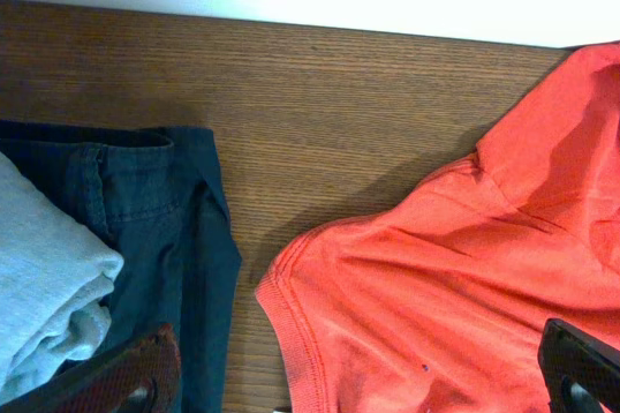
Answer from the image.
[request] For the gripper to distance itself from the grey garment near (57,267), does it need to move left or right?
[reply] right
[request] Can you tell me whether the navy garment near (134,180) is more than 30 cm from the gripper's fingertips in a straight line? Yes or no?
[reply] no
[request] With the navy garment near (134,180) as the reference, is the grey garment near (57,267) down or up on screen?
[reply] down
